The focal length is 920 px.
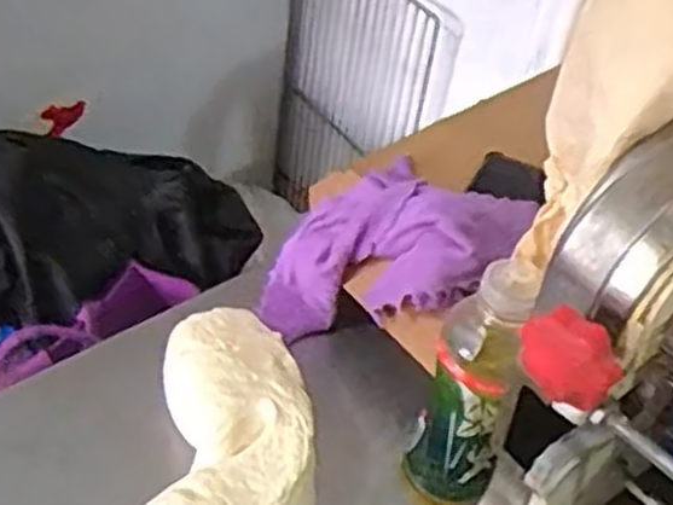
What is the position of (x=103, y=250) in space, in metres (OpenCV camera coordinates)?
(-0.269, -0.002, 1.050)

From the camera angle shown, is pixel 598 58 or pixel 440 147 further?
pixel 440 147

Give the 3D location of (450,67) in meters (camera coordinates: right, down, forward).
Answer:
(0.151, -0.248, 1.233)

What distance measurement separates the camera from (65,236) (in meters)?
1.03

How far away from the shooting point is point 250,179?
158.4cm

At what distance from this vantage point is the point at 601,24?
1.500 ft

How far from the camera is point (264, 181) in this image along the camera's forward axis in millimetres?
1571

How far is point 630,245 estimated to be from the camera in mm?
405

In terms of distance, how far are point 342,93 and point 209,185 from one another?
373mm

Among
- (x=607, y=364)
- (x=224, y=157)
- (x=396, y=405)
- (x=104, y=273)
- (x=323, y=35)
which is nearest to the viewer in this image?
(x=607, y=364)

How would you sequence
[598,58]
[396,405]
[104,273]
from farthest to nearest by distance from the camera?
[104,273] > [396,405] > [598,58]

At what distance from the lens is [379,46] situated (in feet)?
4.33

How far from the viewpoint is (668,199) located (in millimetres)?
416

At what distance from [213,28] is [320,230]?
78.2 cm

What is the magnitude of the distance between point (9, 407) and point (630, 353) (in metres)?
0.48

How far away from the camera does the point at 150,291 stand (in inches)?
39.34

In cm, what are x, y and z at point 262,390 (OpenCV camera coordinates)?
(-5.5, 10.3, 68.2)

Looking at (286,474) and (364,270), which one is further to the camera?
(364,270)

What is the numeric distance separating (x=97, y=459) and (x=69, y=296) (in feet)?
1.34

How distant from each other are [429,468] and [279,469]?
0.375ft

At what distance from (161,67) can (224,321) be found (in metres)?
0.90

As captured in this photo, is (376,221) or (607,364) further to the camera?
(376,221)

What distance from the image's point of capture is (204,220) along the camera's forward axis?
1074mm
